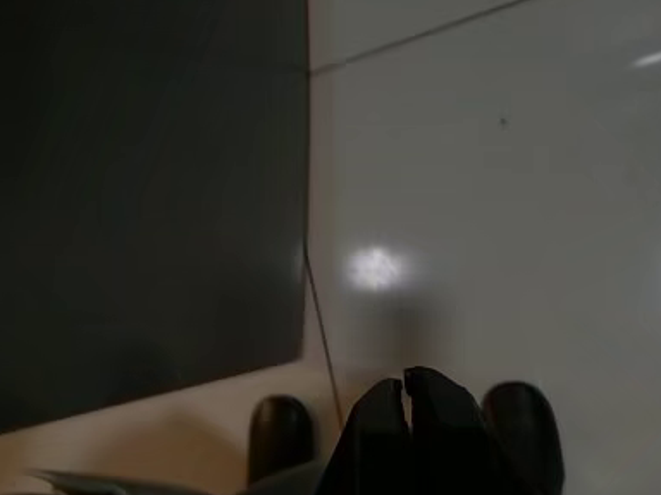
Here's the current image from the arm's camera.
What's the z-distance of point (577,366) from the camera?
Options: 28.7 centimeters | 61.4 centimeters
61.4 centimeters

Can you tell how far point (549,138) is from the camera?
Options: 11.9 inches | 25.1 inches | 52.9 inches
25.1 inches

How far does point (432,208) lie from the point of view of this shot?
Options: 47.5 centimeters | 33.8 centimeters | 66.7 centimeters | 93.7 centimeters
66.7 centimeters

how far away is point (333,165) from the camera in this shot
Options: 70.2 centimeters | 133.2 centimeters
70.2 centimeters

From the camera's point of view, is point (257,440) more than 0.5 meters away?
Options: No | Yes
Yes

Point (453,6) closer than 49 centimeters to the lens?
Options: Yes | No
No

